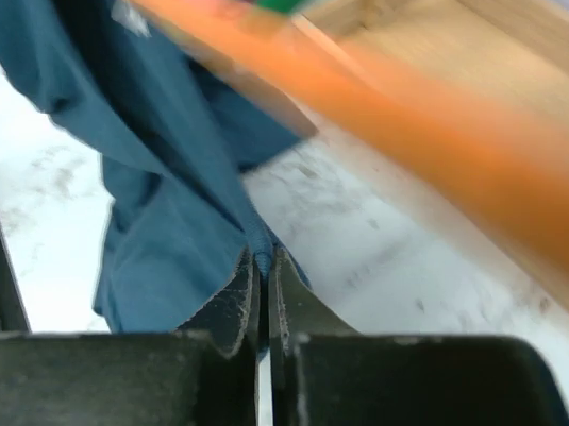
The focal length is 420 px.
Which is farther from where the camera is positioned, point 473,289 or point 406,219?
point 406,219

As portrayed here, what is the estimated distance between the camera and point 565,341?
0.337m

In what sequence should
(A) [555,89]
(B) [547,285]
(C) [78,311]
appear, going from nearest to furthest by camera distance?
(B) [547,285] → (C) [78,311] → (A) [555,89]

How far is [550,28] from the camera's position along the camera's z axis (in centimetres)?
45.4

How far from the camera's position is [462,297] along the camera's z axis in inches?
14.13

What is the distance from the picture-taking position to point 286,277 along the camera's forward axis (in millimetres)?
111

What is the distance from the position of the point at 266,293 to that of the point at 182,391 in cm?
7.3

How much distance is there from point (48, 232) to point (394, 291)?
1.130 ft

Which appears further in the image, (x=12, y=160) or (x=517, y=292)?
(x=12, y=160)

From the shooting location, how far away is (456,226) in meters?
0.390

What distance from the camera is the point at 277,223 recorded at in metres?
0.404

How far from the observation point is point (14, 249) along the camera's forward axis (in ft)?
1.349

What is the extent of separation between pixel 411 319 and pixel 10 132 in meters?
0.495

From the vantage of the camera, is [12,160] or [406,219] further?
[12,160]

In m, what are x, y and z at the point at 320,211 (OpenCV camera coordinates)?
(0.035, -0.001, 0.407)

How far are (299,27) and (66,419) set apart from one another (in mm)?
485

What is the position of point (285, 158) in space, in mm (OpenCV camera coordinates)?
(1, -58, 439)

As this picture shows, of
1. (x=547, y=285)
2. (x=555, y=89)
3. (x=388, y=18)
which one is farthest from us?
(x=388, y=18)

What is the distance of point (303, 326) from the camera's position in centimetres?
8.0

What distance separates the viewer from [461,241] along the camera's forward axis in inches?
15.06

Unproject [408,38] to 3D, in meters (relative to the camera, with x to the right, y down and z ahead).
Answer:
(0.152, -0.214, 0.505)

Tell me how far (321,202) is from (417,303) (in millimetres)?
127

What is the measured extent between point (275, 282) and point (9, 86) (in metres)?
0.579
